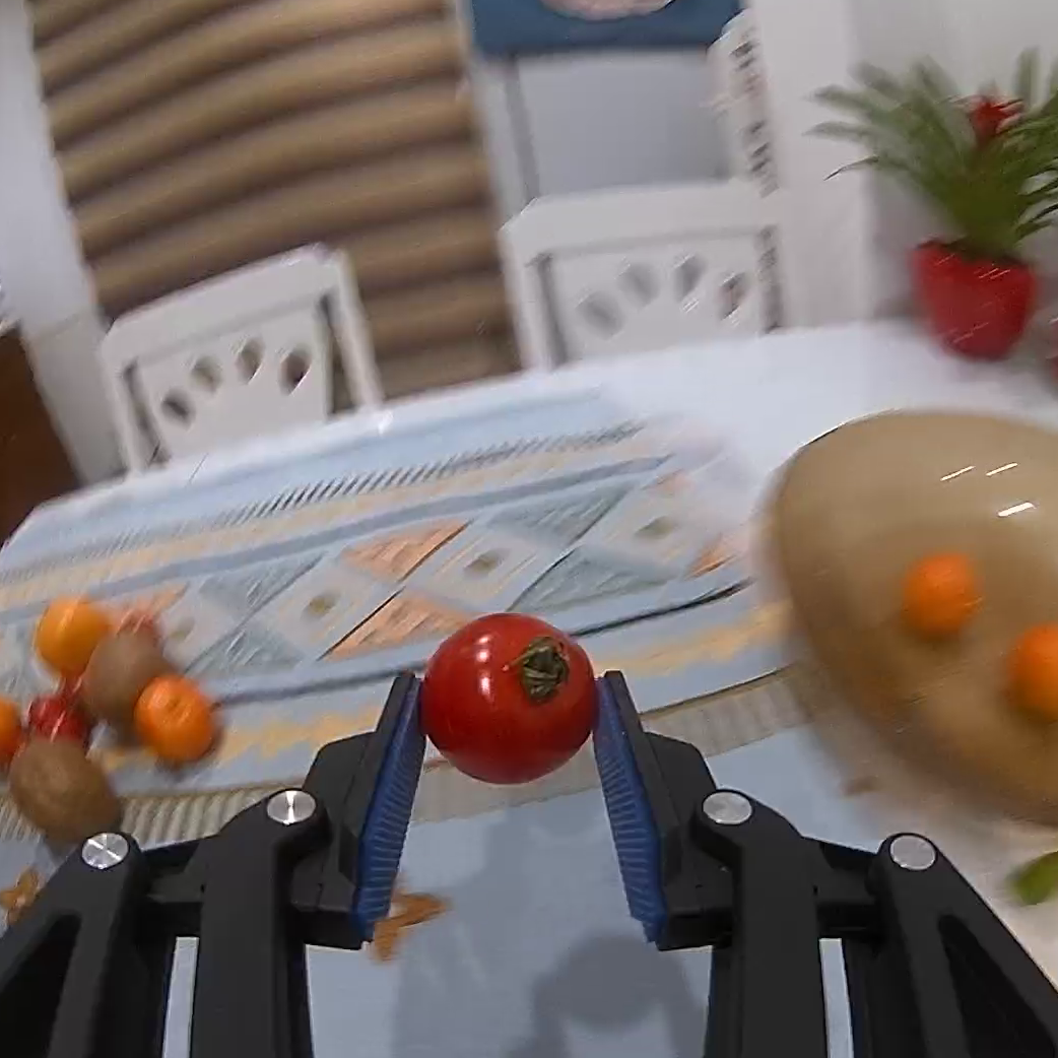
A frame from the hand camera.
If the photo is revealed on screen with an upward wipe, which of the red tomato seen at (510, 697) or the red-potted plant shows up first?
[A] the red-potted plant [B] the red tomato
-> [B] the red tomato
If someone viewed this photo upside down, would the red-potted plant look lower than the red tomato seen at (510, 697) to them?
[A] yes [B] no
-> [A] yes
Would a right-to-left scan of this photo reach the red-potted plant before the red tomato seen at (510, 697)?
[A] no [B] yes
-> [B] yes
If the red tomato seen at (510, 697) were moved to exactly where the red-potted plant is, would it look bigger in the photo?
[A] yes [B] no
-> [B] no
Would a depth camera at this viewpoint give the red tomato seen at (510, 697) a greater depth reading than the red-potted plant?
[A] no [B] yes
-> [A] no
Looking at a see-through print of this image from behind, is the red-potted plant to the right or left of the red tomato seen at (510, 697)?
[A] left [B] right
-> [A] left
